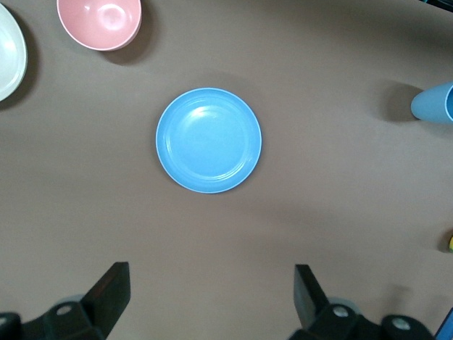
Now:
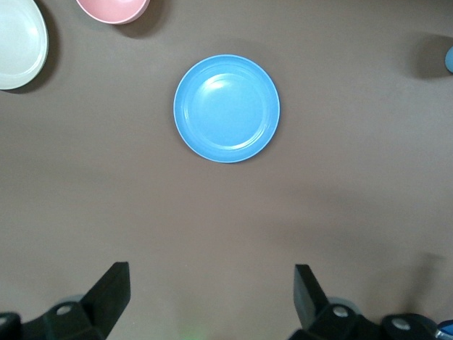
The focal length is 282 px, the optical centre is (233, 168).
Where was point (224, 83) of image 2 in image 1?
[208, 115]
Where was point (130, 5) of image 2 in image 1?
[117, 33]
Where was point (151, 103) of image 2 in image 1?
[133, 130]
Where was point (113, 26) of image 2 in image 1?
[98, 52]
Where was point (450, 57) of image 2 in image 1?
[415, 104]
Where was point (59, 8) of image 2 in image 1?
[41, 29]
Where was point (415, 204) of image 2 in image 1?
[385, 238]
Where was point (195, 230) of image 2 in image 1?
[171, 261]
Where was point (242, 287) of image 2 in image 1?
[217, 320]
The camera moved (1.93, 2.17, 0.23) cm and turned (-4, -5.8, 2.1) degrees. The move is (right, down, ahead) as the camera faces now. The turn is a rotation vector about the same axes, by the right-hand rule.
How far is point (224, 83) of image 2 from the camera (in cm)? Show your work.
Match in image 1: (208, 115)
Lens distortion: small
With the camera's turn undone = (208, 115) rotated by (4, 5.8, -2.1) degrees = (234, 95)
Disparity in y = 95 - 83 = 12 px
Pixels from centre = 95 - 168 = -73 px
Depth = (focal length × move down - pixels from centre × move ahead) / disparity = (282 × 2.17 - (-73) × 0.23) / 12 = (611.94 - (-16.79)) / 12 = 628.73 / 12 = 52.4 cm
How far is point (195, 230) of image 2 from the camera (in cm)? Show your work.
Match in image 1: (171, 261)
Lens distortion: small
With the camera's turn undone = (171, 261) rotated by (4, 5.8, -2.1) degrees = (204, 240)
Disparity in y = 240 - 230 = 10 px
Pixels from centre = 240 - 168 = 72 px
Depth = (focal length × move down - pixels from centre × move ahead) / disparity = (282 × 2.17 - 72 × 0.23) / 10 = (611.94 - 16.56) / 10 = 595.38 / 10 = 59.5 cm
